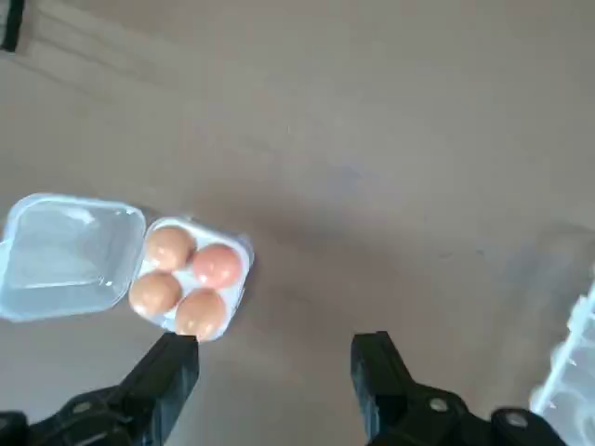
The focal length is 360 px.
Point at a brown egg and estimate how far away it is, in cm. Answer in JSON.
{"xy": [155, 293], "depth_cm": 32.1}
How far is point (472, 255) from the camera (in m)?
0.347
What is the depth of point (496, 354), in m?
0.358
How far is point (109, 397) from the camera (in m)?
0.091
